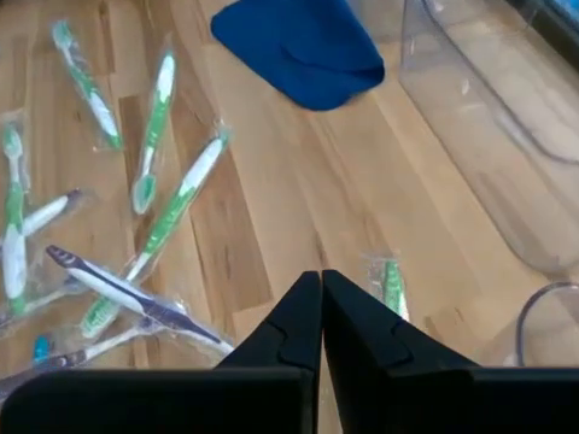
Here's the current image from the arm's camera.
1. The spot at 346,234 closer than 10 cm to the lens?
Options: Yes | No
No
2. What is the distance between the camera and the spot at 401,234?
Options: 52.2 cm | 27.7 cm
27.7 cm
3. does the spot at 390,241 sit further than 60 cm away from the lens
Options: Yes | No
No
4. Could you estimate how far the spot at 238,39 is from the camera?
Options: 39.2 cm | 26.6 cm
39.2 cm
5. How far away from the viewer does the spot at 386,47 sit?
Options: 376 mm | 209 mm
376 mm
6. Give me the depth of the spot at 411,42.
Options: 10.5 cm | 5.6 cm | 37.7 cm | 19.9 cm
37.7 cm
